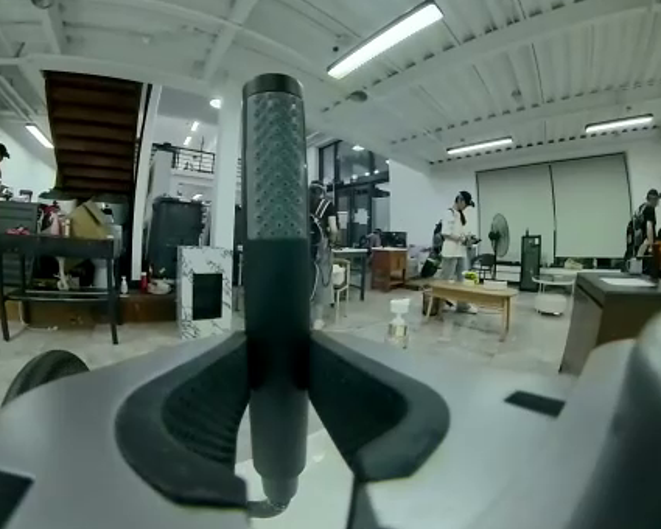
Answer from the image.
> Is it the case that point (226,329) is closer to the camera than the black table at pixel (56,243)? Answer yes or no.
no
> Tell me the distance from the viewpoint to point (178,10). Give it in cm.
about 85.4cm
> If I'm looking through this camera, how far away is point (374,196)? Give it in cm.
about 600.7cm
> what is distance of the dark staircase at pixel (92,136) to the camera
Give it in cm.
about 174.7cm
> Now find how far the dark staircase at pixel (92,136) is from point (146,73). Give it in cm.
about 134.7cm
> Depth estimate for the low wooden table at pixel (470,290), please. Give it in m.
about 2.355m
